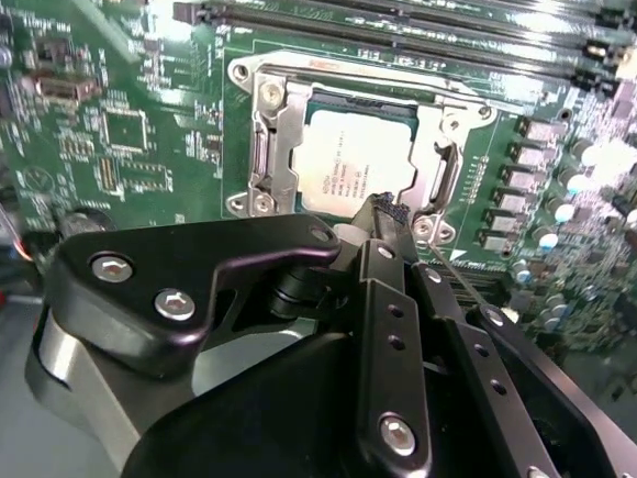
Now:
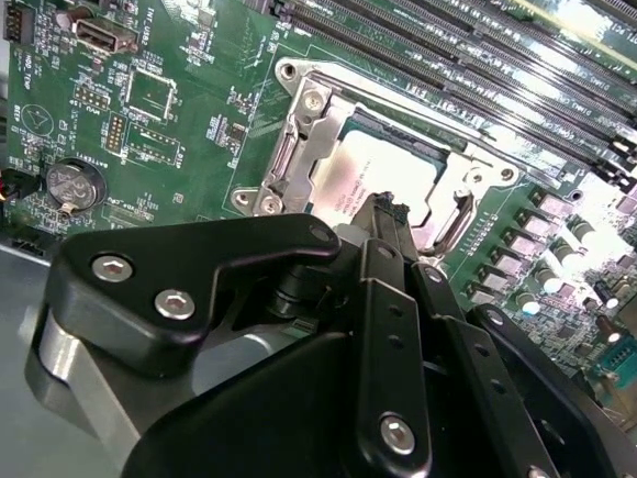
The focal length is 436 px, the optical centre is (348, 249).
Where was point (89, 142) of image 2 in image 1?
[88, 188]
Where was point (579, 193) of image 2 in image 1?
[567, 112]
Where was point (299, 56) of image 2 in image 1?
[246, 54]
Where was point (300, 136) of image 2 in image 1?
[270, 131]
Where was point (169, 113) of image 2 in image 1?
[148, 142]
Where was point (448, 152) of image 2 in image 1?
[417, 106]
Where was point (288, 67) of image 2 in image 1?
[239, 68]
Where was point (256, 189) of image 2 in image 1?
[246, 192]
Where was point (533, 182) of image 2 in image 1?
[515, 113]
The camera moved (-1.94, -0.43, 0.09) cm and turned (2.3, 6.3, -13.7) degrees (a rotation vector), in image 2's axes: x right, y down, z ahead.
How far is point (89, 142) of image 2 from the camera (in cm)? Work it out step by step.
In image 1: (88, 188)
Lens distortion: small
Corrected for the turn = (88, 188) rotated by (-2.3, -6.3, 13.7) degrees = (43, 132)
Parallax in x = 43 − 89 = -46 px
Pixels from centre = 43 − 348 = -305 px
Depth = (focal length × move right − pixels from centre × move ahead) ÷ parallax = (436 × (-1.94) − (-305) × 0.09) ÷ (-46) = (-845.84 − (-27.45)) ÷ (-46) = -818.39 ÷ (-46) = 17.8 cm
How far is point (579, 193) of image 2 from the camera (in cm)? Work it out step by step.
In image 1: (567, 112)
Lens distortion: small
Corrected for the turn = (567, 112) rotated by (-2.3, -6.3, 13.7) degrees = (531, 184)
Parallax in x = 531 − 579 = -48 px
Pixels from centre = 531 − 348 = 183 px
Depth = (focal length × move right − pixels from centre × move ahead) ÷ parallax = (436 × (-1.94) − 183 × 0.09) ÷ (-48) = (-845.84 − 16.47) ÷ (-48) = -862.31 ÷ (-48) = 18.0 cm
